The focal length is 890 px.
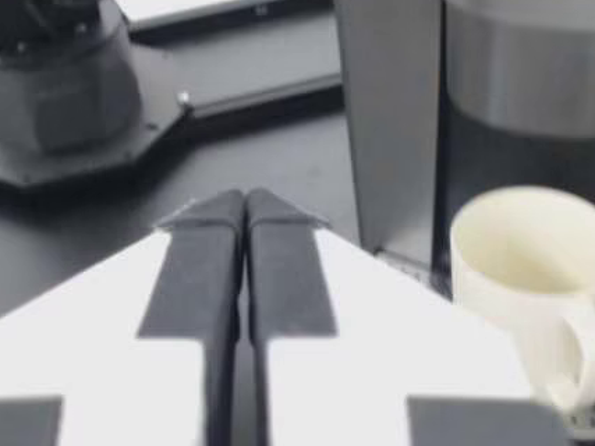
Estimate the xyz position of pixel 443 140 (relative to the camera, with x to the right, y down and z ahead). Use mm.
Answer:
(78, -44, 482)

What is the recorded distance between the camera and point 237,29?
861 mm

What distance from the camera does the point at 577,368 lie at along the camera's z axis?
425 millimetres

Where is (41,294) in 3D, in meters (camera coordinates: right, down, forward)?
(-0.176, 0.050, 0.602)

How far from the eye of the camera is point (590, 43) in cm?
32.9

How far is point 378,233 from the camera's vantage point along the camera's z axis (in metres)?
0.552

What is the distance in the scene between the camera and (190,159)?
71.0 cm

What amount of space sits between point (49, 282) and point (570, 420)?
0.350 metres

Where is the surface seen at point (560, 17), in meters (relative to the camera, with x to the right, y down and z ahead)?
(0.091, -0.072, 0.315)

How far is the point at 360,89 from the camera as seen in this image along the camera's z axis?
481mm

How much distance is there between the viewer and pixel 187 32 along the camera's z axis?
859mm

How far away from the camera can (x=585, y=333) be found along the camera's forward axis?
15.75 inches

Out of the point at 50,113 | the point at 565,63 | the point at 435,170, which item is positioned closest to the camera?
the point at 565,63

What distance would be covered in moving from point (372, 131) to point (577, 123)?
6.20 inches

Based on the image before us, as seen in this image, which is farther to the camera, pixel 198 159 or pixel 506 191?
pixel 198 159

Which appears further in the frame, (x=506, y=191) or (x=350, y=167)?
(x=350, y=167)

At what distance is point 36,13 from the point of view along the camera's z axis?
62.8cm

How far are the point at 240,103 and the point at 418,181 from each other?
0.267m

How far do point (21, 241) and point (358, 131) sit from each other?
28.8 cm

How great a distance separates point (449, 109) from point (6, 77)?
34.5 centimetres

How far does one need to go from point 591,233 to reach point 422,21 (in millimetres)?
133

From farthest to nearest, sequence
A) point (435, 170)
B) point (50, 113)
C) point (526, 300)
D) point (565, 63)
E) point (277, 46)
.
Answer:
point (277, 46) → point (50, 113) → point (435, 170) → point (526, 300) → point (565, 63)

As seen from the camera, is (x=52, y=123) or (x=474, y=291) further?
(x=52, y=123)
